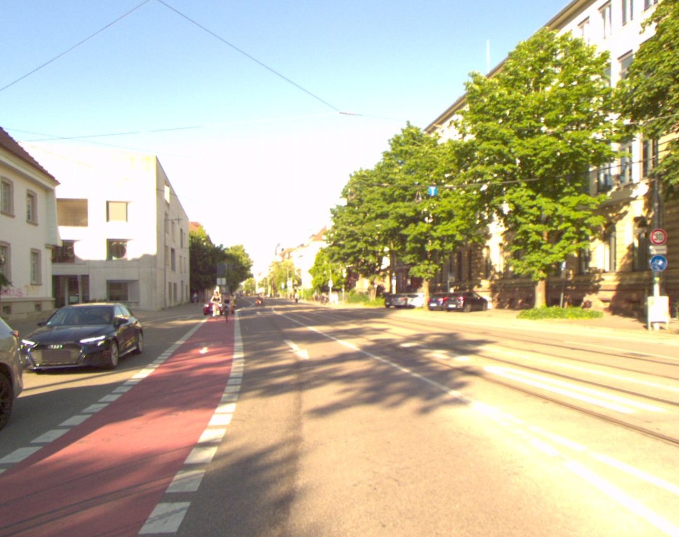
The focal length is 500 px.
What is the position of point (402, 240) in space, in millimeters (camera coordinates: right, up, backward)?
(5595, 2402, -45458)

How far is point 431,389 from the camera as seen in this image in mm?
8445

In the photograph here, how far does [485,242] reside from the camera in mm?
43958

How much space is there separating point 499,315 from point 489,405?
85.4ft

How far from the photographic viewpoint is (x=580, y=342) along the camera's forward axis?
16.2m

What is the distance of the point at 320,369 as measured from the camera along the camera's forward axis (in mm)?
10790

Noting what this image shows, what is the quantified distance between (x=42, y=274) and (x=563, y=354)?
27.0 m

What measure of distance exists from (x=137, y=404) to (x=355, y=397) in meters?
3.45

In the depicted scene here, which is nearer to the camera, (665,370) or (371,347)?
(665,370)

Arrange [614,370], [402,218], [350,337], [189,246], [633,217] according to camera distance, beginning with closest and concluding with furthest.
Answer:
[614,370] < [350,337] < [633,217] < [402,218] < [189,246]

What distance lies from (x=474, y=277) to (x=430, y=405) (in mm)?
39933

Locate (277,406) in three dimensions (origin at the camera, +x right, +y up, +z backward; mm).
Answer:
(-936, -2084, -7440)

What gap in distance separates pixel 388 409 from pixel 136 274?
1620 inches

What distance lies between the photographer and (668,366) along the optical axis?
1089 cm

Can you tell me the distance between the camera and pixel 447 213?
134ft

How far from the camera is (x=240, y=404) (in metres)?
7.67

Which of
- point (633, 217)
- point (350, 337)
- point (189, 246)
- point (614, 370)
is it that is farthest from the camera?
point (189, 246)

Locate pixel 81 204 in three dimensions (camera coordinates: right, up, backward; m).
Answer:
(-23.72, 5.77, -46.50)

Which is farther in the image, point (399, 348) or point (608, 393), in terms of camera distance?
point (399, 348)

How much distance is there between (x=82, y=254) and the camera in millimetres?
43487

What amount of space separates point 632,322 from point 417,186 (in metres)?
20.2

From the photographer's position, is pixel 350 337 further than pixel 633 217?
No

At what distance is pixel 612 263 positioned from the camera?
99.9 feet
